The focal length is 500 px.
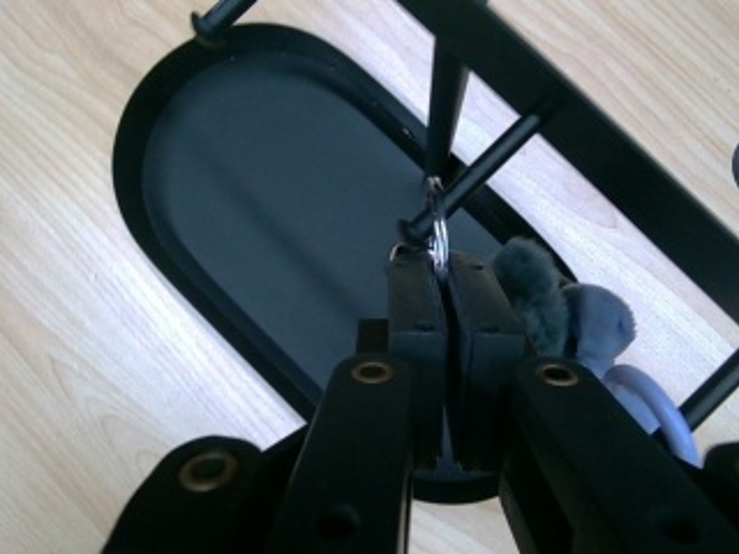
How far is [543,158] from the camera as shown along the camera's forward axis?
0.29m

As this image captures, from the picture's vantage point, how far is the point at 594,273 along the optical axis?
28.3cm

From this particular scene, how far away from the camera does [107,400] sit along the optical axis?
29.8 centimetres

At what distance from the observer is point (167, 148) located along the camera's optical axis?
305mm

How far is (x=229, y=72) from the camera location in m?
0.30

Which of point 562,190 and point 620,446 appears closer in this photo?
point 620,446

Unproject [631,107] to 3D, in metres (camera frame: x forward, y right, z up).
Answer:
(0.288, 0.155, 0.100)

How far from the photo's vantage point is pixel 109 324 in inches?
11.87

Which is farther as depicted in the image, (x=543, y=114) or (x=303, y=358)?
(x=303, y=358)

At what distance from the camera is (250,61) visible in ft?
0.99

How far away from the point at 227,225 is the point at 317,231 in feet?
0.17

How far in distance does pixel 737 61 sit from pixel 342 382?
339 millimetres

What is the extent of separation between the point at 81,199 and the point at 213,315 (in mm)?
108

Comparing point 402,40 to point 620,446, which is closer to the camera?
point 620,446

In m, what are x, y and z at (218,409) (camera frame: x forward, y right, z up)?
(0.293, -0.087, -0.076)

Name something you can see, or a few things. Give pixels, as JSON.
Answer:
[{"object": "keyring", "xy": [435, 236]}, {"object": "plush charm", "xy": [569, 315]}]

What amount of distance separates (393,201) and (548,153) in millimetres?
95

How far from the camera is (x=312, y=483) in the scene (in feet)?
0.18
